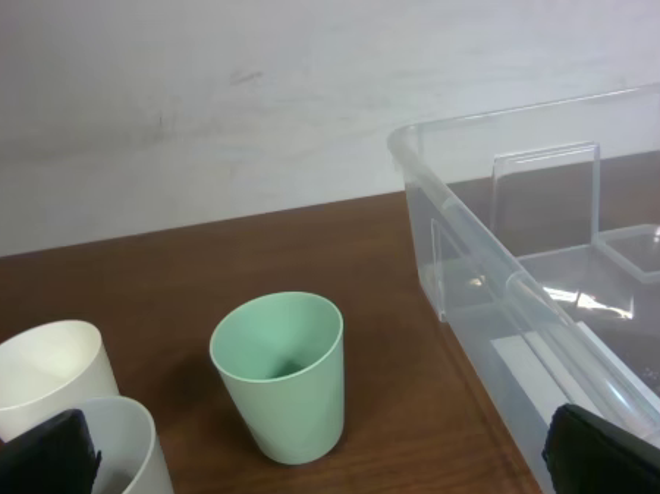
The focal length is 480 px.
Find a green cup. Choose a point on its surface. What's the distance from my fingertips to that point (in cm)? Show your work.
Where the fingertips would meet: pixel (320, 434), depth ≈ 9.5 cm
Green cup: pixel (276, 342), depth ≈ 31.6 cm
Ahead = object depth − fingertip depth = 31.6 − 9.5 = 22.1 cm
Right of the fingertips ≈ -3.1 cm
Down from the fingertips ≈ 1.7 cm
Straight-line distance = √(ahead² + right² + down²) = √(22.1² + (-3.1)² + 1.7²) = 22.4 cm
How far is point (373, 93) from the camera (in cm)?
57.6
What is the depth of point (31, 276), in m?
0.574
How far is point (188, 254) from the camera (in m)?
0.565
